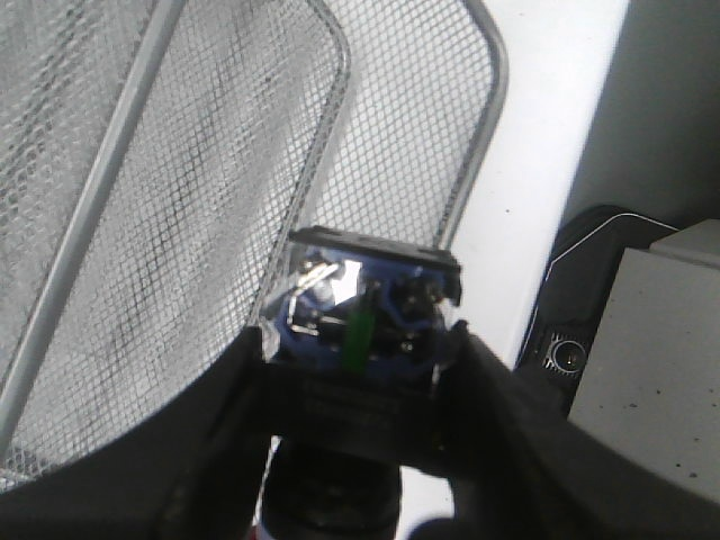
<question>For this image, determine the depth of the surface at (622, 183).
[A] 53 cm [B] 28 cm [C] 194 cm [D] 102 cm</question>
<answer>[D] 102 cm</answer>
<question>I'd like the distance from the camera to the surface at (500, 41).
[A] 28 cm [B] 20 cm</question>
<answer>[B] 20 cm</answer>
<question>Tell me how far into the scene the surface at (338, 323) sits, measured from the camera.
[A] 11 cm [B] 6 cm [C] 18 cm [D] 31 cm</question>
<answer>[A] 11 cm</answer>
<question>What's the depth to the surface at (299, 478)?
[A] 11 cm [B] 25 cm [C] 17 cm</question>
<answer>[A] 11 cm</answer>
<question>How far apart are the surface at (243, 252) and the surface at (587, 393) in real space, point to point?
[A] 110 cm [B] 69 cm</question>
<answer>[B] 69 cm</answer>
<question>How far off is the surface at (299, 478) from the surface at (622, 183)?
[A] 104 cm [B] 382 cm [C] 200 cm [D] 55 cm</question>
<answer>[A] 104 cm</answer>
<question>I want to know how far the surface at (338, 323) is from the surface at (500, 41).
[A] 3 cm [B] 5 cm [C] 14 cm [D] 8 cm</question>
<answer>[C] 14 cm</answer>
